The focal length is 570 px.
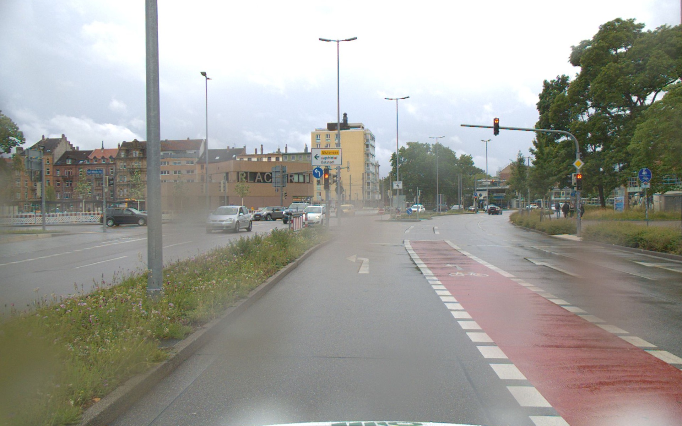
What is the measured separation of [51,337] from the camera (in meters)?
5.77

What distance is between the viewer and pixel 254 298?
29.4 ft

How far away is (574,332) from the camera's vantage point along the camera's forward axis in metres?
7.09

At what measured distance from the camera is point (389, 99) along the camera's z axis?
59913 millimetres

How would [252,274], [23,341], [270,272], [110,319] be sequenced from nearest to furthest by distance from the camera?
[23,341] < [110,319] < [252,274] < [270,272]

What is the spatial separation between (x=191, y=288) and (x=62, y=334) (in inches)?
97.9

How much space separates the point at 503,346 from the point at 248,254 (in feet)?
25.2

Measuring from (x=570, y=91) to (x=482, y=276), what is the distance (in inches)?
2161

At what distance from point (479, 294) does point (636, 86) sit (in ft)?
175

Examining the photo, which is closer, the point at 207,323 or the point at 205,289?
the point at 207,323

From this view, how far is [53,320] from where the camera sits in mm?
6308

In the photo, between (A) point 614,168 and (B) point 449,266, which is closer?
(B) point 449,266

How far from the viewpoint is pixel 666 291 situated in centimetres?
1088

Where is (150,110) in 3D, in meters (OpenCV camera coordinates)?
(-2.73, -1.31, 7.98)

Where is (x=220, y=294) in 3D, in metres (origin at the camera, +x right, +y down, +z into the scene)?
(-1.71, 1.10, 7.78)

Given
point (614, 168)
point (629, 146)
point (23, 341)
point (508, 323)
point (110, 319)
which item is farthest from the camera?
point (614, 168)

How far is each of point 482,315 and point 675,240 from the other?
14.4 m

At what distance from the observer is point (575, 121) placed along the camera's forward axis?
60.0 metres

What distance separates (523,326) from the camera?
747 cm

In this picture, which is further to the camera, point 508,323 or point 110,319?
point 508,323

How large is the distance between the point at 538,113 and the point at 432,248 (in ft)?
173

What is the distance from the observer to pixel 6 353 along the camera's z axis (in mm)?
4861

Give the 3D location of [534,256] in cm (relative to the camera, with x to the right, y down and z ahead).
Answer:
(587, 141, 1790)
